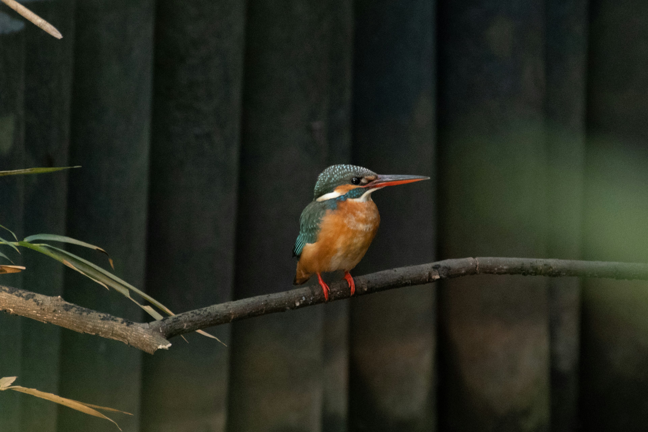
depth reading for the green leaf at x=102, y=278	58.8 centimeters
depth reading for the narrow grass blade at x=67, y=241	58.9 centimeters
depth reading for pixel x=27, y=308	57.8 centimeters
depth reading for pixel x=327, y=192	74.0 centimeters
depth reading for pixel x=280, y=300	66.4 centimeters
